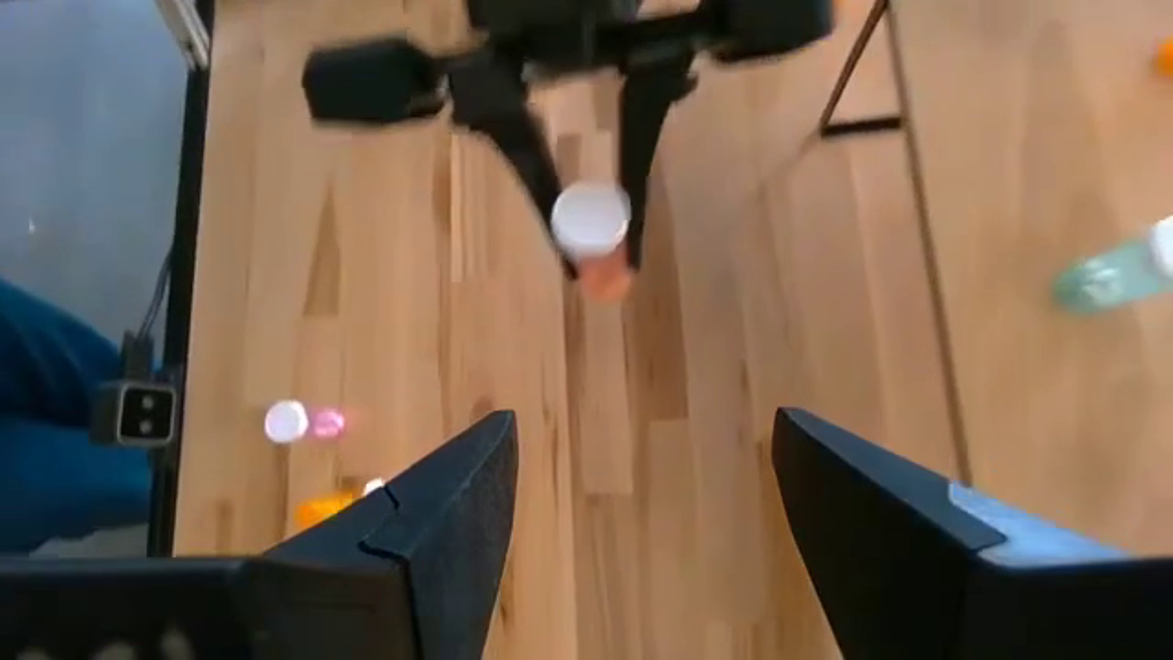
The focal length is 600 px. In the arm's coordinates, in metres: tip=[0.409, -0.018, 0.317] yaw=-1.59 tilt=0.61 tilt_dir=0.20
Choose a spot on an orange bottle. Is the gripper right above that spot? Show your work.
Orange bottle: at (592, 208)
Going straight down, the gripper lands at: (681, 462)
Offset right in the image ≈ -0.026 m
Offset up in the image ≈ 0.083 m
Image right, in the arm's axes = (cos(yaw), sin(yaw)) = (cos(-1.59), sin(-1.59)) = (-0.019, -1.000)
Image up, in the arm's axes = (-sin(yaw), cos(yaw)) = (1.000, -0.019)
Move = offset right * image right + offset up * image up = -0.026 * (-0.019, -1.000) + 0.083 * (1.000, -0.019) = (0.083, 0.024) m
New position = tip + move = (0.409, -0.018) + (0.083, 0.024) = (0.492, 0.006) m
Distance to move = sqrt(0.083^2 + 0.024^2) = 0.086 m
Lined up (within 0.02 m)? 0.086 >= 0.02, so no
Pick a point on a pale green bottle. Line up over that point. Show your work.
Pale green bottle: at (1126, 274)
Going straight down, the gripper lands at: (681, 462)
Offset right in the image ≈ 0.175 m
Offset up in the image ≈ 0.068 m
Image right, in the arm's axes = (cos(yaw), sin(yaw)) = (cos(-1.59), sin(-1.59)) = (-0.019, -1.000)
Image up, in the arm's axes = (-sin(yaw), cos(yaw)) = (1.000, -0.019)
Move = offset right * image right + offset up * image up = 0.175 * (-0.019, -1.000) + 0.068 * (1.000, -0.019) = (0.065, -0.176) m
New position = tip + move = (0.409, -0.018) + (0.065, -0.176) = (0.474, -0.194) m
Distance to move = sqrt(0.065^2 + (-0.176)^2) = 0.188 m
Already lined up (within 0.02 m)? 0.188 >= 0.02, so no
